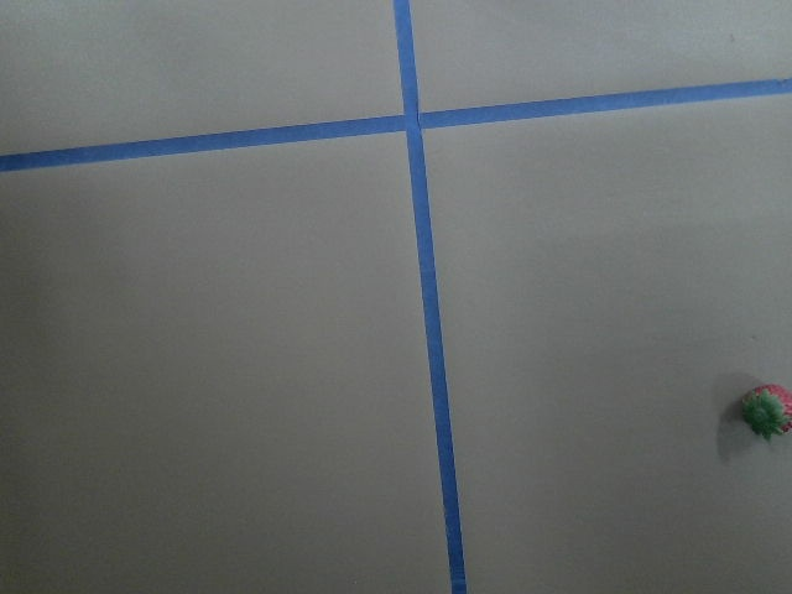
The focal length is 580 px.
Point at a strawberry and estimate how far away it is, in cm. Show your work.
Pixel: (769, 402)
Endpoints: (767, 385), (767, 439)
Span in the image = 439 − 385 = 54 px
Real span ≈ 3.3 cm
Depth = focal length × real span ÷ span in the image = 580 × 3.3 ÷ 54 = 35.4 cm
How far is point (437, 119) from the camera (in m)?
0.362
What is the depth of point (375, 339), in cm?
36.9
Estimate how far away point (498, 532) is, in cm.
37.8
